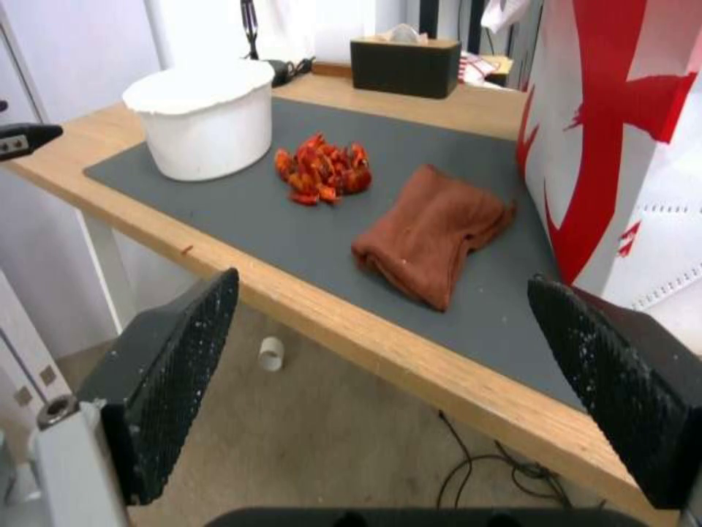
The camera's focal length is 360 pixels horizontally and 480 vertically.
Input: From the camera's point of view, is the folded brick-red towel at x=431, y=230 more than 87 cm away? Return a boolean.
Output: False
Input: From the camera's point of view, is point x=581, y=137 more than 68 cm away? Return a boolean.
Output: False
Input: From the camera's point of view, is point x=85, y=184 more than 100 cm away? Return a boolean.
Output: False
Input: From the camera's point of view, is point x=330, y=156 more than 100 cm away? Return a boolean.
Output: False
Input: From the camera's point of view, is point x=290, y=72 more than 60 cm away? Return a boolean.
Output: True
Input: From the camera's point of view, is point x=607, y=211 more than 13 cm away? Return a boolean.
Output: True
